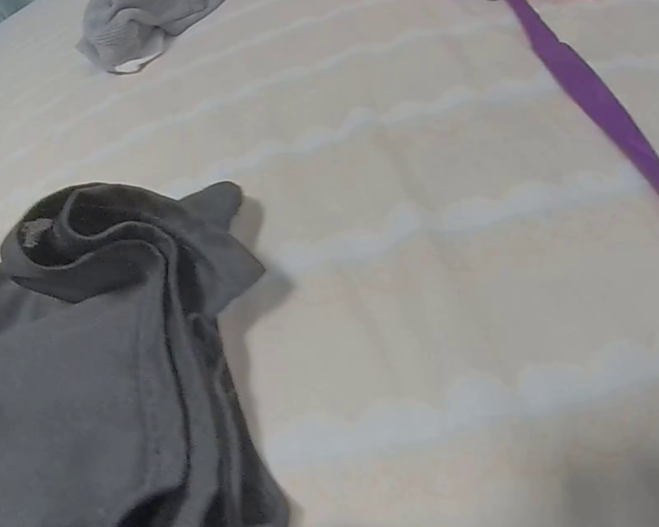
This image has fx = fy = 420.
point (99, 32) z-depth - 32.5 centimeters
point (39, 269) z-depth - 12.9 centimeters
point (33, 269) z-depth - 12.7 centimeters
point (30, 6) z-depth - 94.1 centimeters
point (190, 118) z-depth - 27.3 centimeters
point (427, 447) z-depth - 13.2 centimeters
